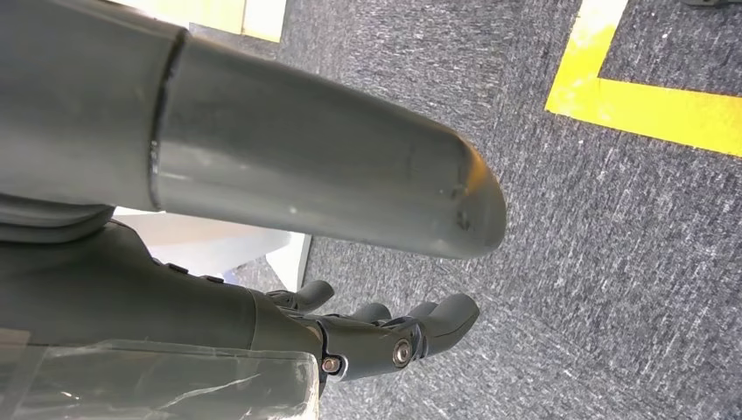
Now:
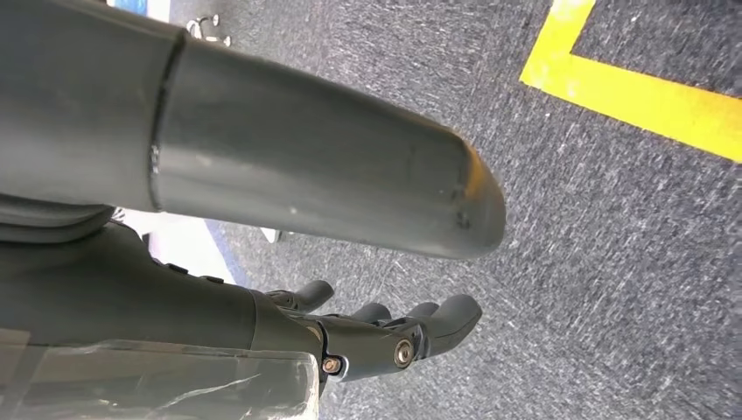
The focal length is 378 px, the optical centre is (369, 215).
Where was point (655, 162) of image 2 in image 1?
[715, 181]
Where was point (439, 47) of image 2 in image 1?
[455, 85]
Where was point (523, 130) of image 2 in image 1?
[555, 160]
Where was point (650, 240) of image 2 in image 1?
[724, 269]
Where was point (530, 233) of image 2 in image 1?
[577, 269]
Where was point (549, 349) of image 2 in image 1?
[618, 401]
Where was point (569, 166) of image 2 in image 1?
[613, 194]
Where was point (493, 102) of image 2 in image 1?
[518, 134]
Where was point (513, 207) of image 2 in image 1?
[553, 242]
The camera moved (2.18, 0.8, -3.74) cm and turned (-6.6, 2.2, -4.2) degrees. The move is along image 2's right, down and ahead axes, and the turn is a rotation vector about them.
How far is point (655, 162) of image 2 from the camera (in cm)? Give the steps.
Same point in image 1: (715, 181)
Lens distortion: small
Corrected for the turn = (715, 181) rotated by (6.6, -2.2, 4.2) degrees = (697, 163)
Shift in x = 697 − 655 = 42 px
Pixels from centre = 697 − 369 = 328 px
Depth = (focal length × move right − pixels from centre × move ahead) ÷ shift = (378 × 2.18 − 328 × (-3.74)) ÷ 42 = (824.04 − (-1226.72)) ÷ 42 = 2050.76 ÷ 42 = 48.8 cm
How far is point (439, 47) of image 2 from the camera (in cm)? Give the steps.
Same point in image 1: (455, 85)
Lens distortion: small
Corrected for the turn = (455, 85) rotated by (6.6, -2.2, 4.2) degrees = (455, 42)
Shift in x = 455 − 439 = 16 px
Pixels from centre = 455 − 369 = 86 px
Depth = (focal length × move right − pixels from centre × move ahead) ÷ shift = (378 × 2.18 − 86 × (-3.74)) ÷ 16 = (824.04 − (-321.64)) ÷ 16 = 1145.68 ÷ 16 = 71.6 cm
